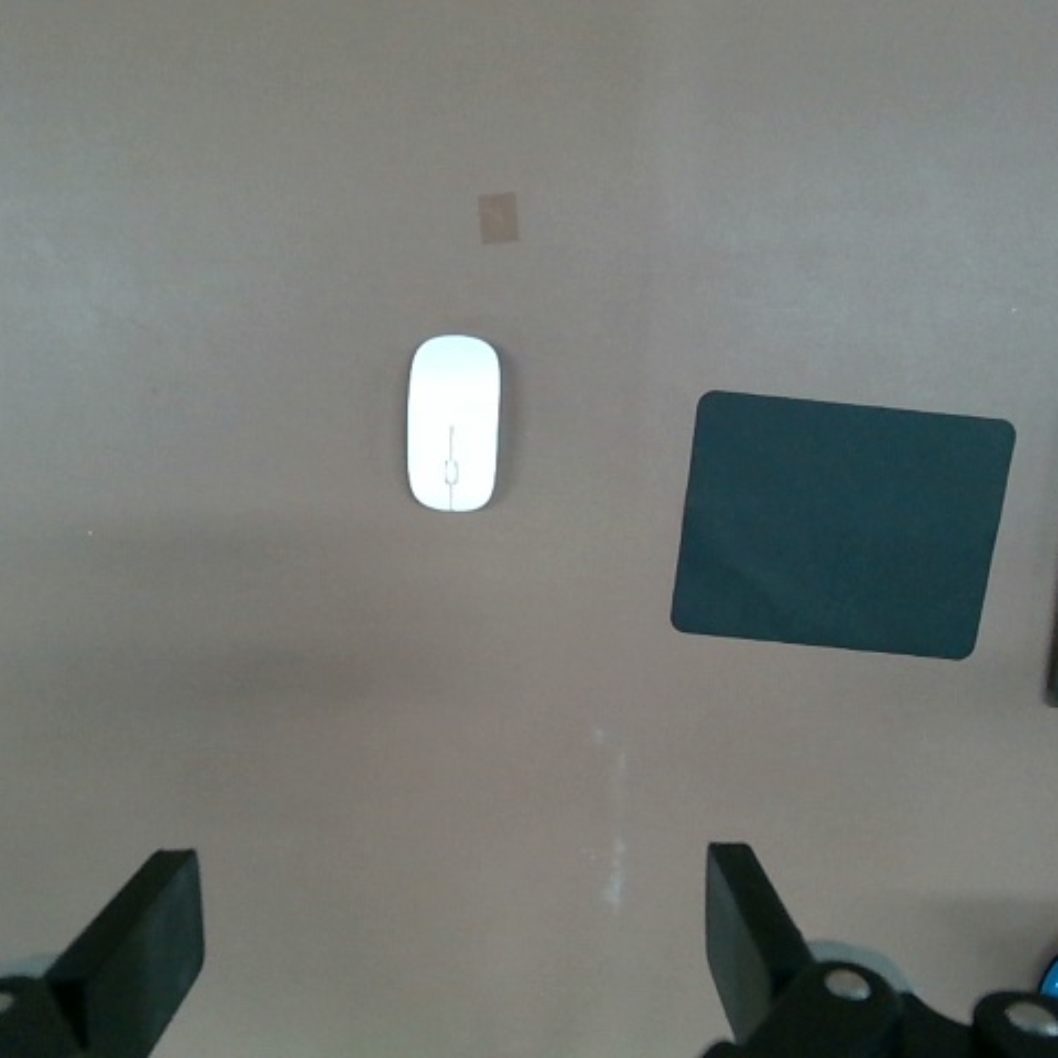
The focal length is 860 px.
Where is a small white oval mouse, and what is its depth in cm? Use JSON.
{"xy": [452, 391], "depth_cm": 54.1}
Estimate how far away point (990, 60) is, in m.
0.513
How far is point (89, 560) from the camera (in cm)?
58.7
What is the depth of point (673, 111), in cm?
52.4
